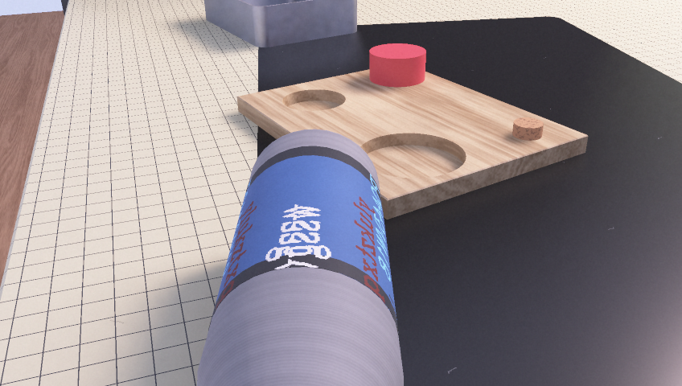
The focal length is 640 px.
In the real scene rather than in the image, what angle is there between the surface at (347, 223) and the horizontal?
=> About 28 degrees
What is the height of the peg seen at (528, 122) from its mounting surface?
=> About 0.006 m
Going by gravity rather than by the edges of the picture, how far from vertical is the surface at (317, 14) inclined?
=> About 0 degrees
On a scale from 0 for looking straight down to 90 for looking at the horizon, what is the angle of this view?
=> About 62 degrees
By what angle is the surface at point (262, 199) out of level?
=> About 32 degrees
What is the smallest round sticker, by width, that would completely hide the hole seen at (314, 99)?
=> About 0.037 m
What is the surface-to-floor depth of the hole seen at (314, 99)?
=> About 0.007 m
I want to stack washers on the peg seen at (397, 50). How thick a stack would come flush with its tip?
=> About 0.017 m
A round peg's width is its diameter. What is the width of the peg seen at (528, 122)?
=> About 0.014 m
